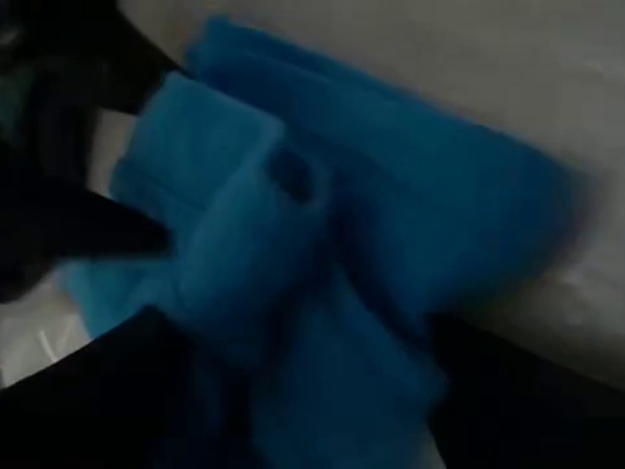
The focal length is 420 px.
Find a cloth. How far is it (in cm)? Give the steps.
Pixel: (357, 210)
Endpoints: (247, 393), (394, 88)
Size in the image = √((394 − 247)² + (393 − 88)²) = 339 px
Actual size ≈ 8.8 cm
Depth = focal length × actual size / size in the image = 420 × 8.8 / 339 = 10.9 cm
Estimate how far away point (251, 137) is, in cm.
10.4
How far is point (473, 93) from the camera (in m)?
0.097
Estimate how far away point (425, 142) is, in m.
0.098
